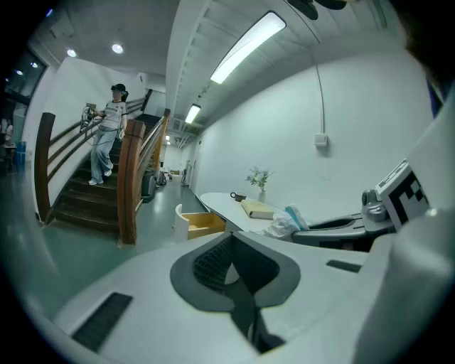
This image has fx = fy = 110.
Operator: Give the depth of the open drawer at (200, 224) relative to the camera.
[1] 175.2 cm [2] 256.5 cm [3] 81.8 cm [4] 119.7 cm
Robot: [3]
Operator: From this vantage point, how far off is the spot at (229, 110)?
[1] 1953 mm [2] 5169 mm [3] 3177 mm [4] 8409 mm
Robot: [1]
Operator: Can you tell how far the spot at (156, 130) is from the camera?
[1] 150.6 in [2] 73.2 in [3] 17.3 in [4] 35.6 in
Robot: [2]
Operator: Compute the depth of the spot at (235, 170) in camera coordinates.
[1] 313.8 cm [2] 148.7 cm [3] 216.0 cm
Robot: [2]
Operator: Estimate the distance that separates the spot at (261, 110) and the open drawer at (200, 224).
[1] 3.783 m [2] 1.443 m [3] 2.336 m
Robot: [2]
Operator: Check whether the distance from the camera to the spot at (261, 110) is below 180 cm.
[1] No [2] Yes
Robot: [2]
